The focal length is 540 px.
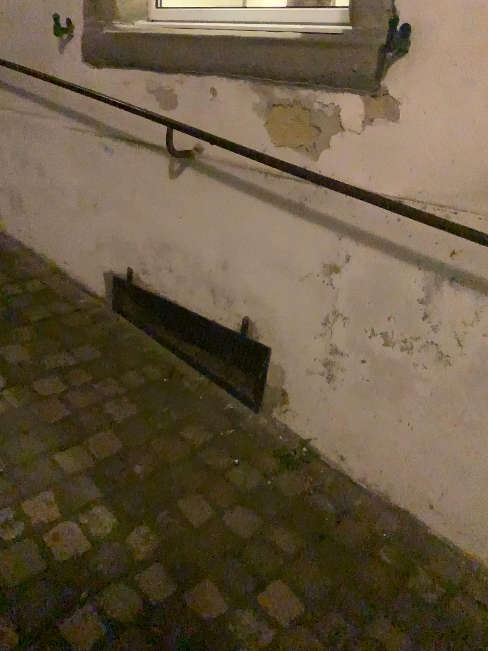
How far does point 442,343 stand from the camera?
1.32m

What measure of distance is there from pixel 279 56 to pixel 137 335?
1.11m

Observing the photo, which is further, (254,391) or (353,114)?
(254,391)

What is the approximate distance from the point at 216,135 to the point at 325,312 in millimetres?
626

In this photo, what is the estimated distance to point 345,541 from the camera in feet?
4.60

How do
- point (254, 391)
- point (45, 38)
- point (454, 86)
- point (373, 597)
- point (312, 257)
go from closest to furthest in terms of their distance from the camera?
point (454, 86)
point (373, 597)
point (312, 257)
point (254, 391)
point (45, 38)

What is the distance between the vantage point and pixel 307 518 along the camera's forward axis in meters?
1.44

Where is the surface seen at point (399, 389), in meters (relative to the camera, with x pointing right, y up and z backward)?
(0.41, -0.19, -1.43)

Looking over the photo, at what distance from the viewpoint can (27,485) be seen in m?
1.35

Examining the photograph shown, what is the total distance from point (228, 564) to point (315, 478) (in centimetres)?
40

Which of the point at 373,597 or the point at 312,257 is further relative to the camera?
the point at 312,257

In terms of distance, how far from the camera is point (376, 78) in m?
1.27

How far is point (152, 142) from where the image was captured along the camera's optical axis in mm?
1795

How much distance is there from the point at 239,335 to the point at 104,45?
1098 millimetres

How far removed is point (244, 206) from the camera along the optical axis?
160cm

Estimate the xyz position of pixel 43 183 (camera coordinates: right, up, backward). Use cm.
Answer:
(-84, 57, -228)

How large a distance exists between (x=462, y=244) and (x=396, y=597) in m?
0.84

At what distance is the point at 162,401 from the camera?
1741 millimetres

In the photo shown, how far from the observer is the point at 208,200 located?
1691 millimetres

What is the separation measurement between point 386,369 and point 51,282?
4.87 feet

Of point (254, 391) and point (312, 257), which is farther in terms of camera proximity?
point (254, 391)

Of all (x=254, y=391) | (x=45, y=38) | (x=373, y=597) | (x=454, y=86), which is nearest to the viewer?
(x=454, y=86)

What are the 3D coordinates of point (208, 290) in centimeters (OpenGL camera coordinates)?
(-12, 9, -179)
